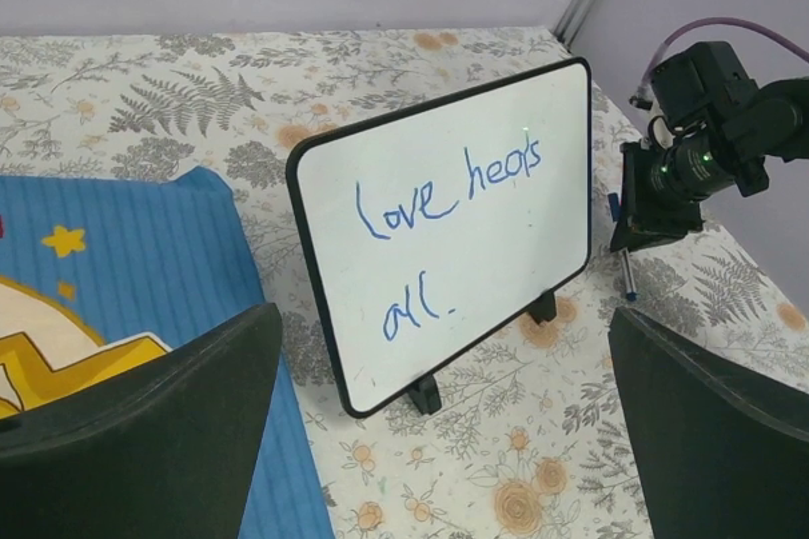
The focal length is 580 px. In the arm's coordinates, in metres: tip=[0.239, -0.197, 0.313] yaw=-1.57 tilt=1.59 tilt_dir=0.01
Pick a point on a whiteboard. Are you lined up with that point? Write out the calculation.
Whiteboard: at (439, 190)
Where the gripper would land if it went straight down: below the picture
Gap right in the picture ~ 0.042 m
Gap up in the picture ~ 0.218 m
Picture right, in the arm's axes = (cos(yaw), sin(yaw)) = (cos(-1.57), sin(-1.57)) = (0.001, -1.000)
Picture up, in the arm's axes = (-sin(yaw), cos(yaw)) = (1.000, 0.001)
Move = gap right * picture right + gap up * picture up = 0.042 * (0.001, -1.000) + 0.218 * (1.000, 0.001) = (0.218, -0.042) m
Target = tip + move = (0.239, -0.197) + (0.218, -0.042) = (0.457, -0.239) m
Length of the move = sqrt(0.218**2 + (-0.042)**2) = 0.222 m
Lined up (within 0.02 m)? 0.222 >= 0.02, so no
